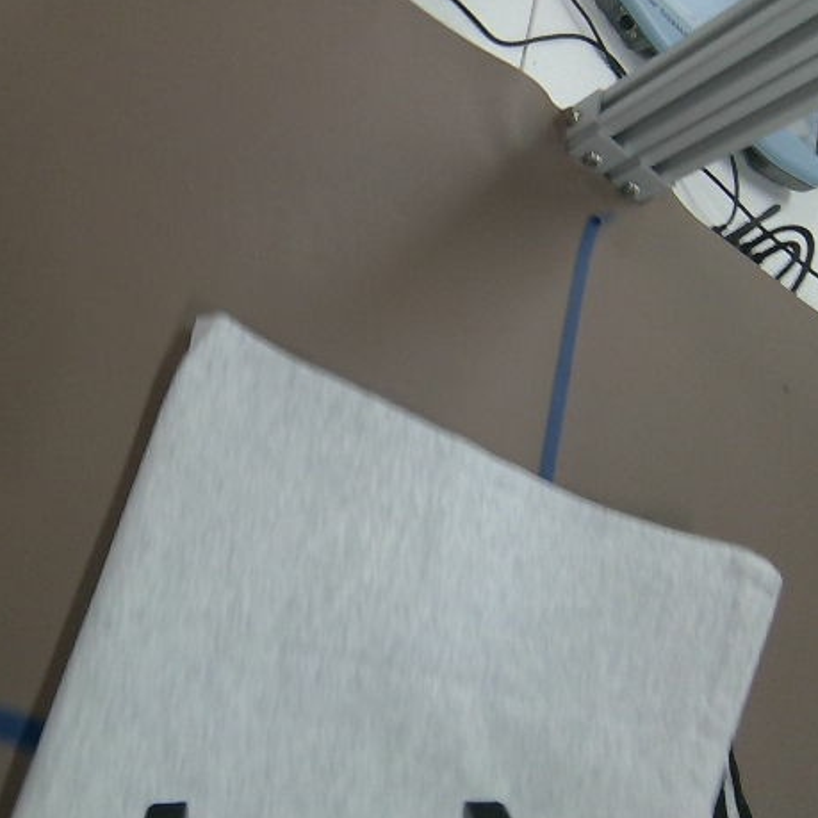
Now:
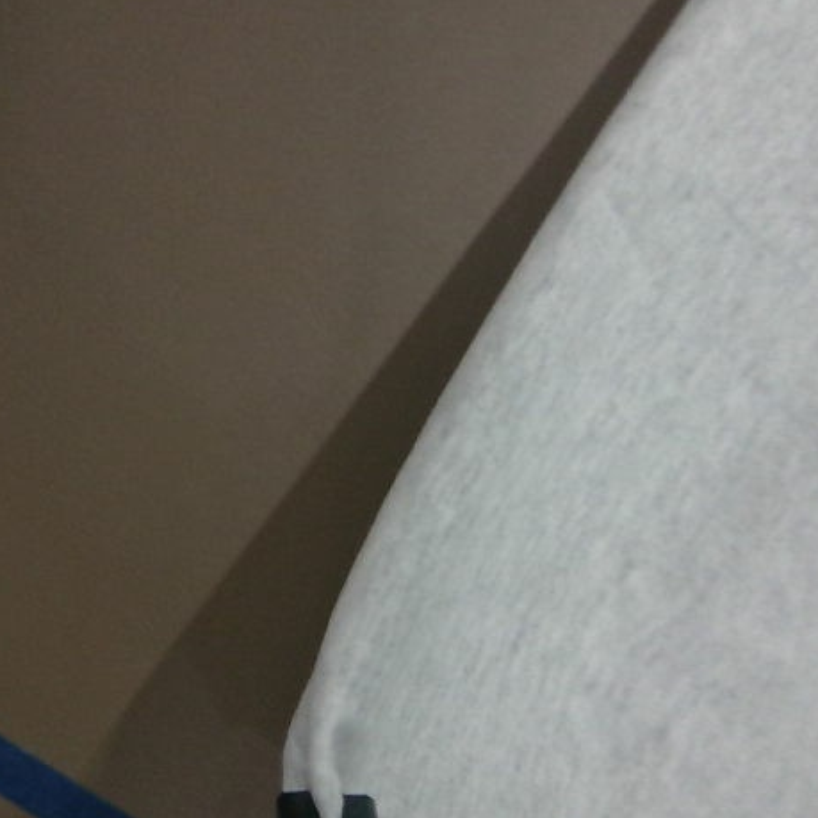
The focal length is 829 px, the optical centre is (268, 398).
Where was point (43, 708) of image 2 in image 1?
out of view
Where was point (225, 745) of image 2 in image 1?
out of view
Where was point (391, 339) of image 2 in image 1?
out of view
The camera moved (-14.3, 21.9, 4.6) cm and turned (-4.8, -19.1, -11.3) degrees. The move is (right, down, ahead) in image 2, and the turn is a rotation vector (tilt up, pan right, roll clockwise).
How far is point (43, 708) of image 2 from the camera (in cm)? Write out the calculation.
Same point in image 1: out of view, so can't triangulate
Estimated depth ≈ 19.3 cm
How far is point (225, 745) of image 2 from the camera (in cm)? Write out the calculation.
Same point in image 1: out of view, so can't triangulate
Estimated depth ≈ 20.3 cm
